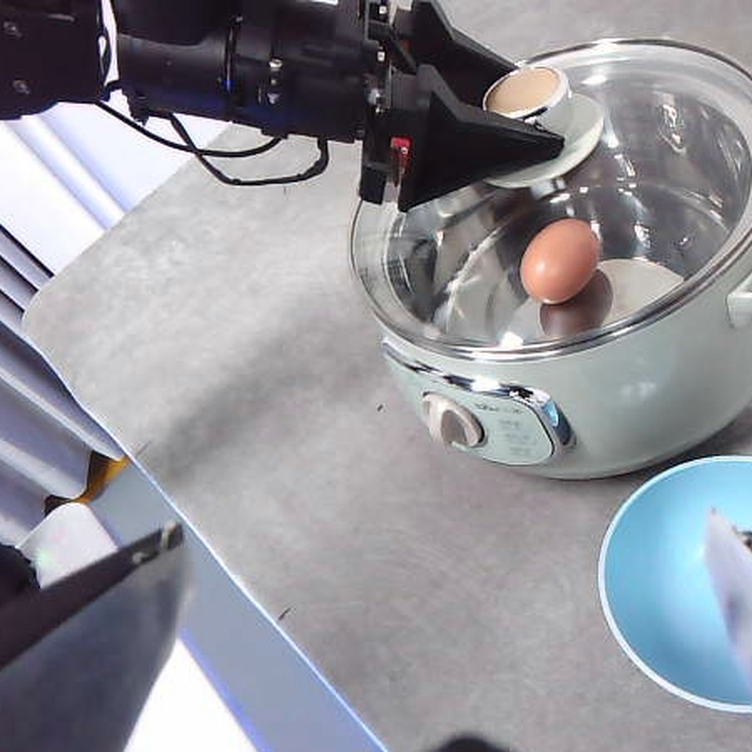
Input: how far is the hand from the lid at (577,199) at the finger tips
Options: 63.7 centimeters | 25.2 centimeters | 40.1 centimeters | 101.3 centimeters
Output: 40.1 centimeters
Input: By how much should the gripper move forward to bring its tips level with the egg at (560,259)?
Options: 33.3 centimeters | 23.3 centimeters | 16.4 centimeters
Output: 33.3 centimeters
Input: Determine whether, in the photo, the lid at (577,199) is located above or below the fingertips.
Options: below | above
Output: above
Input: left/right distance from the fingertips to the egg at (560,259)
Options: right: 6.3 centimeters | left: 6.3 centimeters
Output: right: 6.3 centimeters
